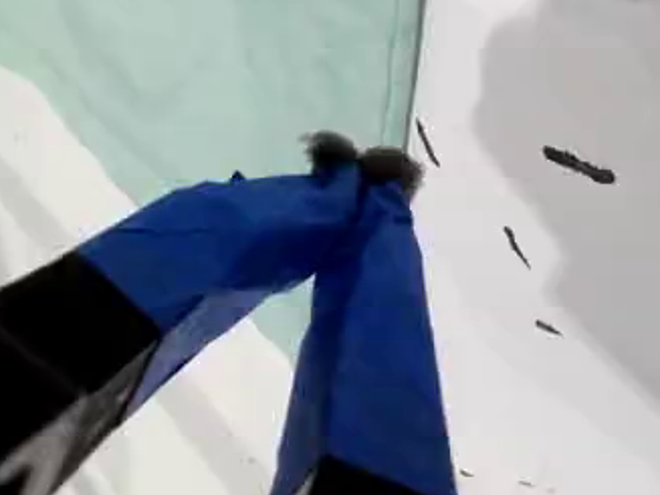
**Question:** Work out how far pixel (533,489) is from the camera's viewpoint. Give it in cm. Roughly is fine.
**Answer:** 22 cm.

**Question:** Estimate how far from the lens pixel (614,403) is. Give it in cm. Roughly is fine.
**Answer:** 19 cm.

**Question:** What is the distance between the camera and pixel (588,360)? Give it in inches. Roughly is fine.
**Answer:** 8 in.

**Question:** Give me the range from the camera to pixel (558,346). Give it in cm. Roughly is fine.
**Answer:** 20 cm.

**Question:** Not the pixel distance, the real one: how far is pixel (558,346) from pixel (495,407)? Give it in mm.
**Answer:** 29 mm.

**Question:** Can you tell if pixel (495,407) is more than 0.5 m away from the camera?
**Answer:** No.

